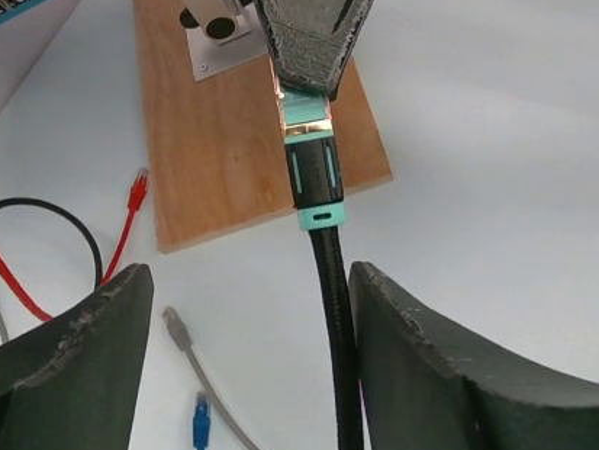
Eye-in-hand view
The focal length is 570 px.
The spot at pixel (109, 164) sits 0.578 m from the camera.
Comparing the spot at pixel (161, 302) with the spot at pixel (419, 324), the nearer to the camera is the spot at pixel (419, 324).
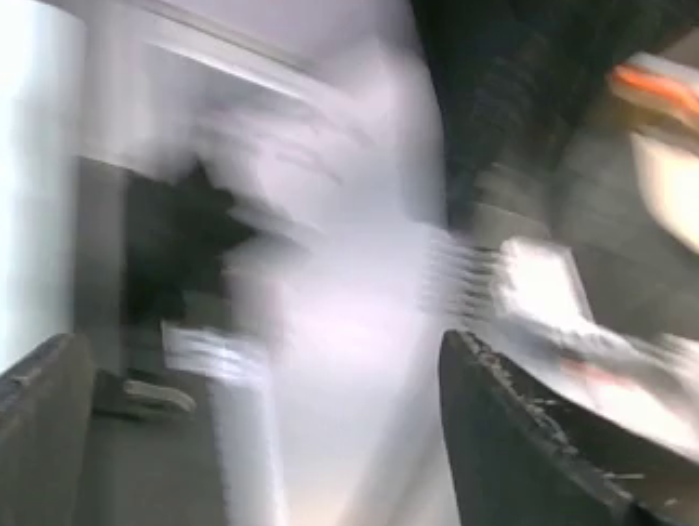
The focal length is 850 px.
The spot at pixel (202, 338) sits 0.609 m from the camera.
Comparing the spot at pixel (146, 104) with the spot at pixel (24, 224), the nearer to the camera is the spot at pixel (24, 224).
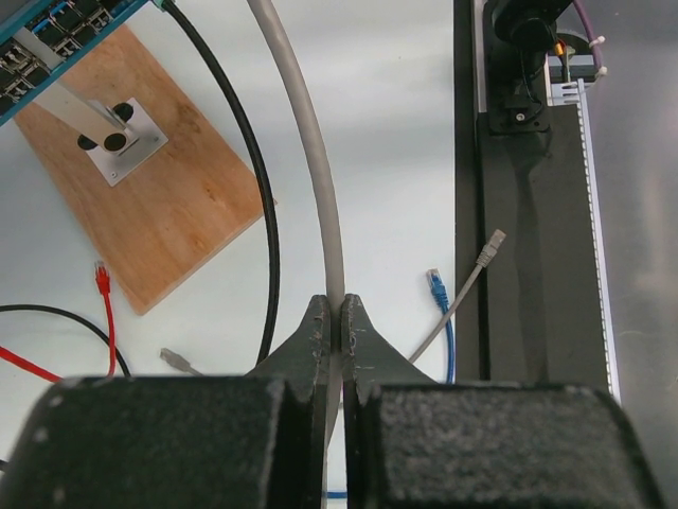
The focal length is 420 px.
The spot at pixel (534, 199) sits 0.477 m from the camera.
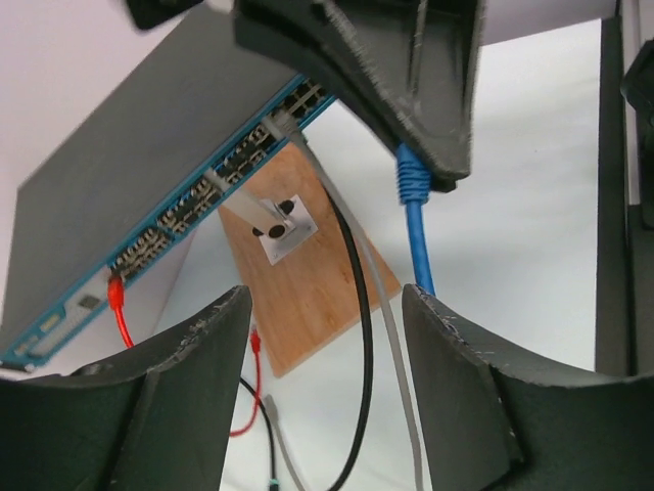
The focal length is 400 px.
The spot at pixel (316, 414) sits 0.522 m from the camera.
